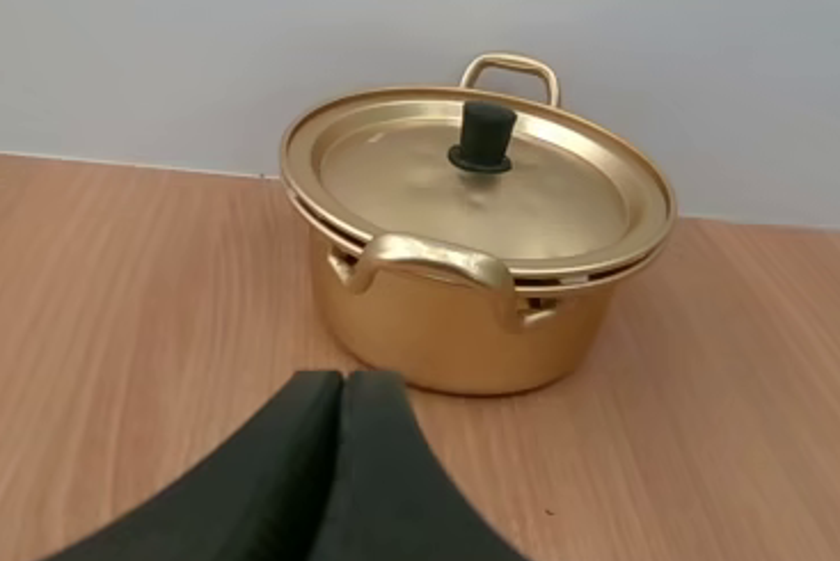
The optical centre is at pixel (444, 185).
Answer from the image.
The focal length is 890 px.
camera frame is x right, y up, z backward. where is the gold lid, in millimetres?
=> (55, -10, -365)
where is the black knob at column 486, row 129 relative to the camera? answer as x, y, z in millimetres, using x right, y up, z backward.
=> (17, 23, -369)
